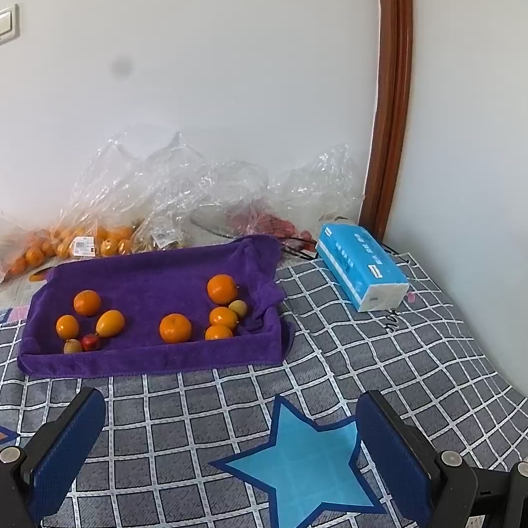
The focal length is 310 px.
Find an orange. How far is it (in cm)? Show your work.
Pixel: (173, 328)
Endpoints: (159, 329), (191, 327)
Size in the image = √((191 − 159)² + (329 − 327)²) = 32 px
Real size ≈ 4.0 cm
Depth = focal length × real size / size in the image = 310 × 4.0 / 32 = 38.8 cm
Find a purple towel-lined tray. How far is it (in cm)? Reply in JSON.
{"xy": [145, 285], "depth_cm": 46.8}
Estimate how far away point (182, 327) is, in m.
0.37
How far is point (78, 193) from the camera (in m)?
0.48
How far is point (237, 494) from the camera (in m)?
0.24
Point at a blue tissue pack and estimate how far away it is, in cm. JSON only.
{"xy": [373, 283], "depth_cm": 38.3}
